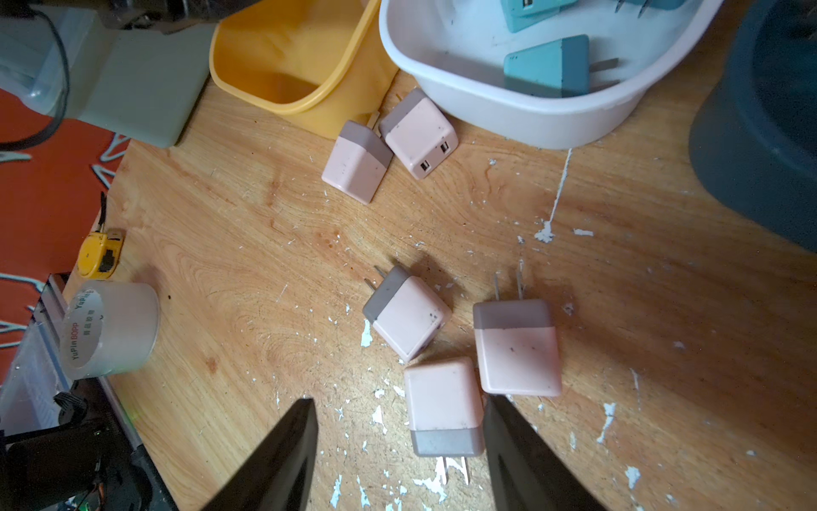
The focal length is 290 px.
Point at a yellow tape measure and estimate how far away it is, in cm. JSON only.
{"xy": [100, 249], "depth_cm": 36.9}
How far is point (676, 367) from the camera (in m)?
0.145
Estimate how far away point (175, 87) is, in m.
0.340
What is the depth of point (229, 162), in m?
0.323
